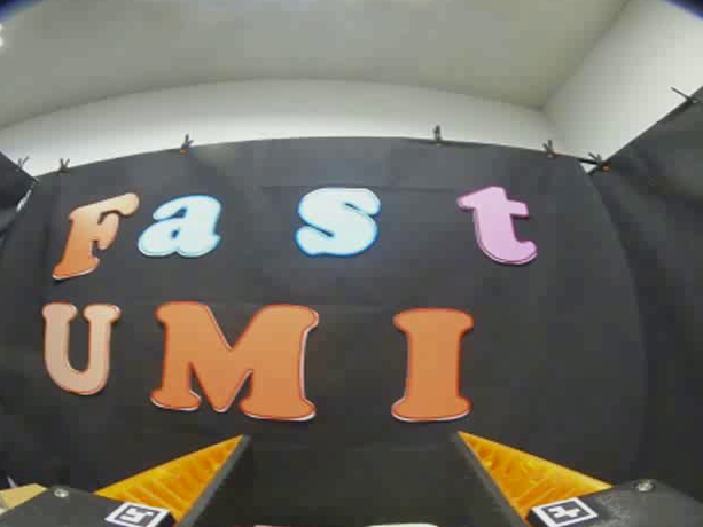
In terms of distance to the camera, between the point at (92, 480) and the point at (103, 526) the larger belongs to the point at (92, 480).
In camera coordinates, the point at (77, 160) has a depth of 155 centimetres.
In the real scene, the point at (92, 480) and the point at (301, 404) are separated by 57 centimetres, point to point.
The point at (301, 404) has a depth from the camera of 65 centimetres.
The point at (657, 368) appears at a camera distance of 63 centimetres.
